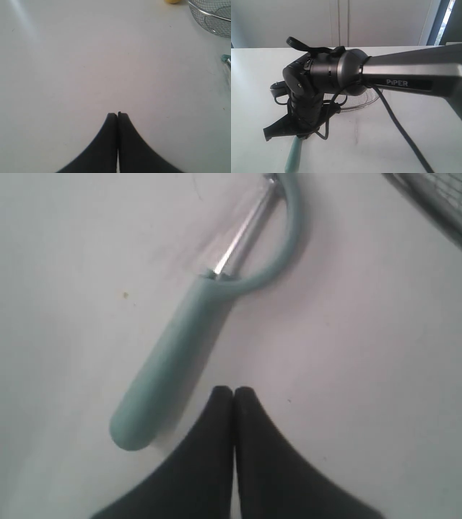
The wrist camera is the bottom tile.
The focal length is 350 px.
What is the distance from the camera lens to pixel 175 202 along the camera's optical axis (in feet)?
0.57

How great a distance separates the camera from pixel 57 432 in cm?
19.7

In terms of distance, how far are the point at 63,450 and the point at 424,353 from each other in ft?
0.64

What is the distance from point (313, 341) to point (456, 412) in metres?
0.08

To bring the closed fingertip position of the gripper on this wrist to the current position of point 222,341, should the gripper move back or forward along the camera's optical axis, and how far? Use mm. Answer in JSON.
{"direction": "forward", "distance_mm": 61}

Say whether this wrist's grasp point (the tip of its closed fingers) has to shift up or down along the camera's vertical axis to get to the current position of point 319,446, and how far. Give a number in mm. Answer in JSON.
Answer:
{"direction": "down", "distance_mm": 25}

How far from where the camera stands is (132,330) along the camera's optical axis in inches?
7.30

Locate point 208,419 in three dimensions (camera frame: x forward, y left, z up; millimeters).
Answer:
(95, 6, -23)

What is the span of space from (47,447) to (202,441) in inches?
6.04

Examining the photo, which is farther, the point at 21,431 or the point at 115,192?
the point at 21,431

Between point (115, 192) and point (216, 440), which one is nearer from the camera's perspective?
point (216, 440)

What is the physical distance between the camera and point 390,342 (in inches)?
6.82

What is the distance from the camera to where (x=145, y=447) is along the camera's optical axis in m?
0.19

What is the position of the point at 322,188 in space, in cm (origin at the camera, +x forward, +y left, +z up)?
(16.6, -4.3, 6.6)

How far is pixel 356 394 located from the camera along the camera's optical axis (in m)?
0.18

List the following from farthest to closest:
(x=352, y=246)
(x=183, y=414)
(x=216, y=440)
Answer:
(x=183, y=414) → (x=352, y=246) → (x=216, y=440)

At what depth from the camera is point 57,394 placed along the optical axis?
194 millimetres

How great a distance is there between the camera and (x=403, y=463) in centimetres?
18.1

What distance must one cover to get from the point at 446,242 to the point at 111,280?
161 millimetres

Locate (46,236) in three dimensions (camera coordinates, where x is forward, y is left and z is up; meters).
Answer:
(0.182, 0.093, 0.048)

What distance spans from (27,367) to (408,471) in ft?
0.68

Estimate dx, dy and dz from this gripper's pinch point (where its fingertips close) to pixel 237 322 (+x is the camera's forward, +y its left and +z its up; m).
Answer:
(0.059, -0.002, 0.038)

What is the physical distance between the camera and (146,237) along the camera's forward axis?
0.18 metres

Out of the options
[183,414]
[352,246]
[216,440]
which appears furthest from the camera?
[183,414]

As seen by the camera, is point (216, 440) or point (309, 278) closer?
point (216, 440)

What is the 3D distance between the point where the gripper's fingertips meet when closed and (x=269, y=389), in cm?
6.5
